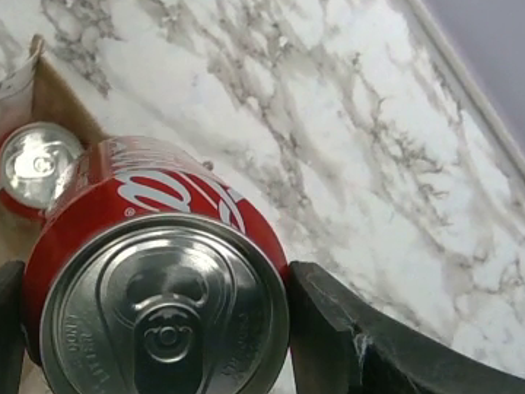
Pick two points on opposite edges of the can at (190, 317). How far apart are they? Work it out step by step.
Real span ≈ 6.0 cm
Opposite edges: (38, 239), (282, 365)
Span in pixels = √((282 - 38)² + (365 - 239)²) = 275 px
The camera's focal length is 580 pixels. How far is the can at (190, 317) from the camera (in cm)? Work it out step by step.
Distance from the camera = focal length · real span / span in pixels = 580 · 6.0 / 275 = 12.7 cm
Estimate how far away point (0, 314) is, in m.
0.11
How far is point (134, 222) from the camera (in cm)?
11.5
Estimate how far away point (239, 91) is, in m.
0.54
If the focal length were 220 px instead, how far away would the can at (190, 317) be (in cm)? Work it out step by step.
Distance from the camera = focal length · real span / span in pixels = 220 · 6.0 / 275 = 4.8 cm
